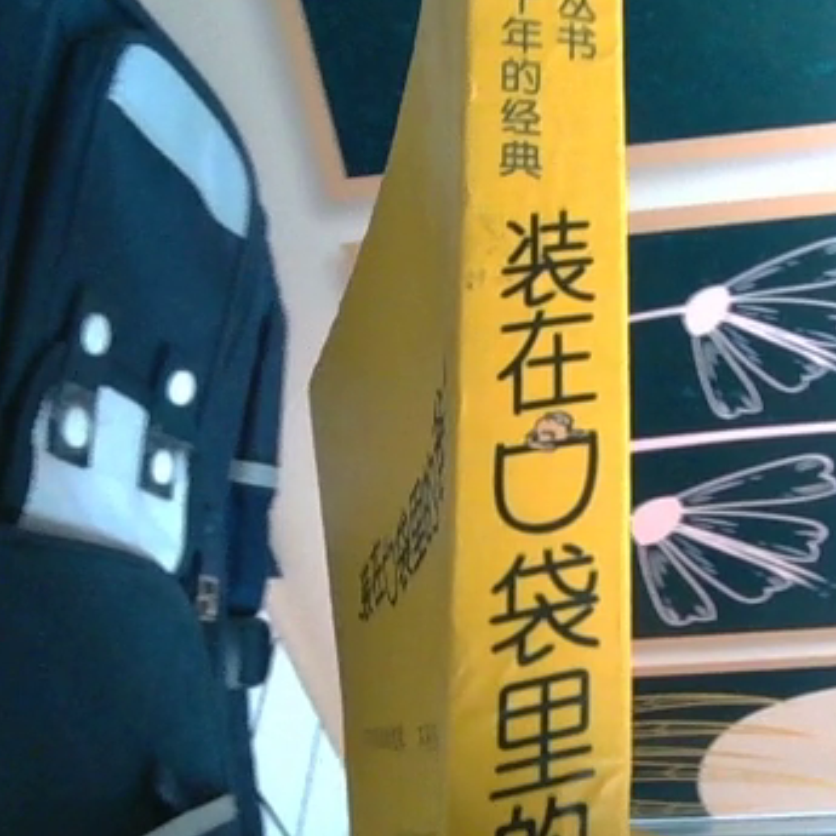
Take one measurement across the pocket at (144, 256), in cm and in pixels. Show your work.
Physical span ≈ 17.7 cm
Edges: (104, 541), (172, 57)
Span in the image = √((172 - 104)² + (541 - 57)²) = 489 px
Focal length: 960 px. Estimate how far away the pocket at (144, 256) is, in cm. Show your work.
Depth = focal length · physical span / span in the image = 960 · 17.7 / 489 = 34.7 cm
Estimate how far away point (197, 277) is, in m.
0.383
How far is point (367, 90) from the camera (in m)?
0.409
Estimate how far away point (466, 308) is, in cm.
6.6
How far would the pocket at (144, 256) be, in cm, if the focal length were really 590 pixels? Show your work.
Depth = focal length · physical span / span in the image = 590 · 17.7 / 489 = 21.4 cm
